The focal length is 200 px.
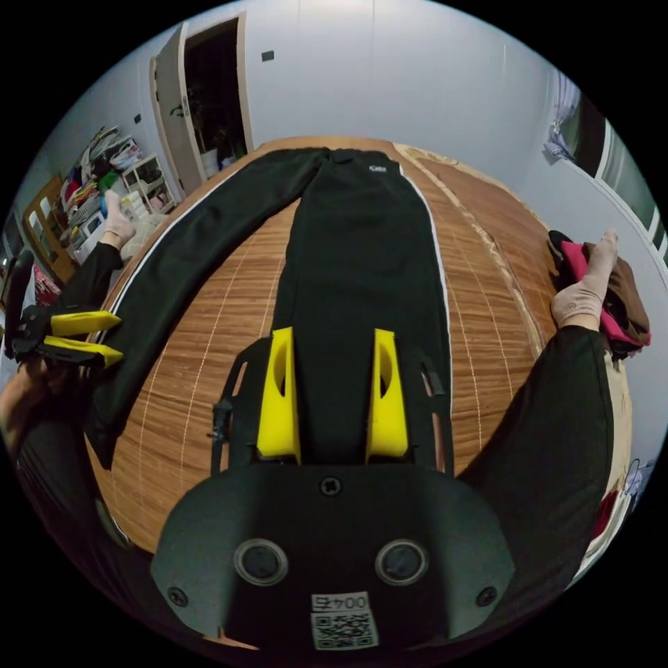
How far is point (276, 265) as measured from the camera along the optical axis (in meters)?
0.27

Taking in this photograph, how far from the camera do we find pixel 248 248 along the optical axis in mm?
291

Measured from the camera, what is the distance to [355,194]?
360mm

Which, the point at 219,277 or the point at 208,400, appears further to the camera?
the point at 219,277

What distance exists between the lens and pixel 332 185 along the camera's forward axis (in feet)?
1.24

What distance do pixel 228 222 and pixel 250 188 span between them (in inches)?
6.60

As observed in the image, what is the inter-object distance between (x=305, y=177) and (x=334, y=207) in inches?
6.72

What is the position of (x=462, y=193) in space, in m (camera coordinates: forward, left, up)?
(0.487, -0.445, 0.515)

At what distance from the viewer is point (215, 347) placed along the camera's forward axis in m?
0.21

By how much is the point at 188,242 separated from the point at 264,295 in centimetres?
23.2

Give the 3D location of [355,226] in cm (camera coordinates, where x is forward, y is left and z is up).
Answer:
(30.5, -3.3, 19.6)

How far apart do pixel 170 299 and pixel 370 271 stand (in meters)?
0.30

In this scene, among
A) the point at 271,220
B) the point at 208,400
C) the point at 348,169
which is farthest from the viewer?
the point at 348,169

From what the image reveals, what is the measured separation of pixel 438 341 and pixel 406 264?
0.13 meters

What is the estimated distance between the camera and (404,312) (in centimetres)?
23.2

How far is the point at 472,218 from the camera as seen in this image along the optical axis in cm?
39.1

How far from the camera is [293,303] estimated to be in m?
0.23

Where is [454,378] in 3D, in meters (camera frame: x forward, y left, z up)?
(0.203, -0.139, -0.045)

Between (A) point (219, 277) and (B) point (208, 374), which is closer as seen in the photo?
(B) point (208, 374)

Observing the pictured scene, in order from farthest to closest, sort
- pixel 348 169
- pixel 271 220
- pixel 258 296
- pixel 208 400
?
pixel 348 169 → pixel 271 220 → pixel 258 296 → pixel 208 400

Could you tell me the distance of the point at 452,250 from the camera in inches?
12.11

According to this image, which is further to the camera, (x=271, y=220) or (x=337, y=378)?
(x=271, y=220)

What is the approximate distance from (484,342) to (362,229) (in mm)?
262
